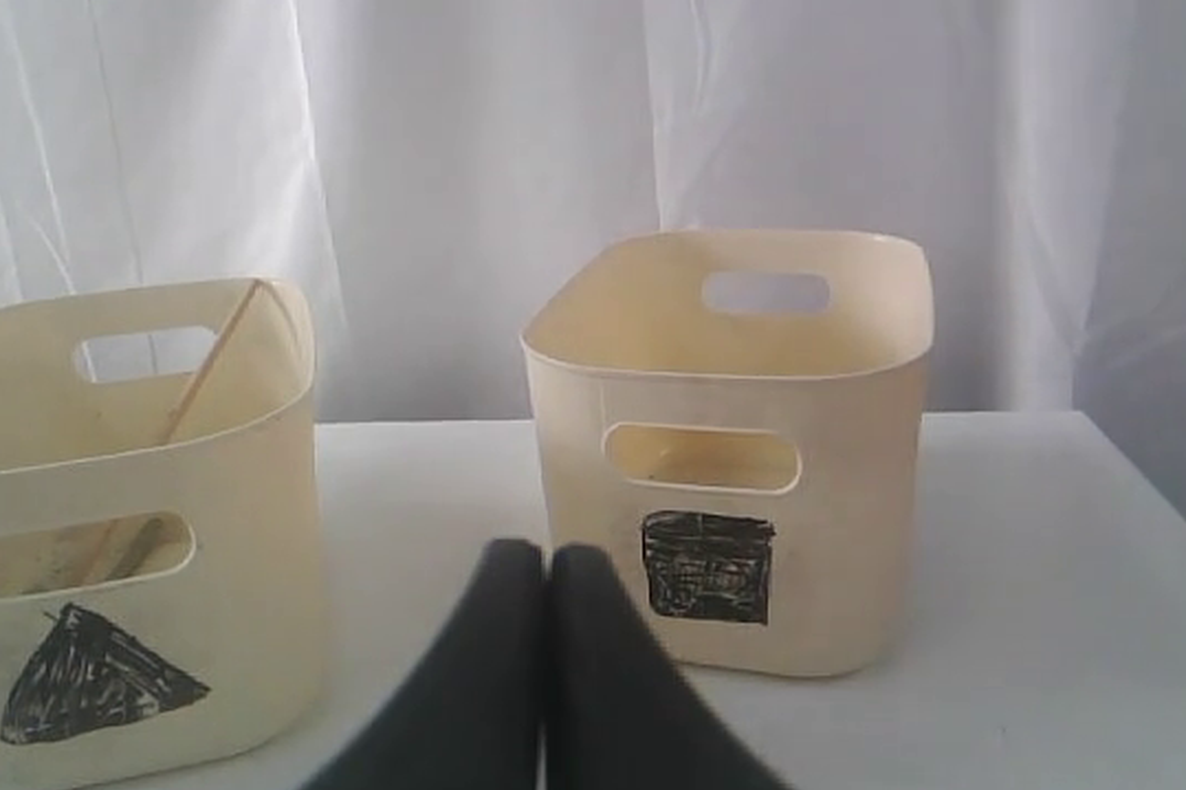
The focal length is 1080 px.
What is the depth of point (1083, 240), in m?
0.727
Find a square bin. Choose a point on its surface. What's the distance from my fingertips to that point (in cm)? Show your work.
Where the fingertips would meet: at (539, 616), depth ≈ 12.0 cm
Square bin: at (791, 544), depth ≈ 44.7 cm
Ahead = object depth − fingertip depth = 44.7 − 12.0 = 32.7 cm
Right of the fingertips ≈ 10.2 cm
Down from the fingertips ≈ 5.7 cm
Straight-line distance = √(ahead² + right² + down²) = √(32.7² + 10.2² + 5.7²) = 34.7 cm
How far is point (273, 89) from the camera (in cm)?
79.4
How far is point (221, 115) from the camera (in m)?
0.808
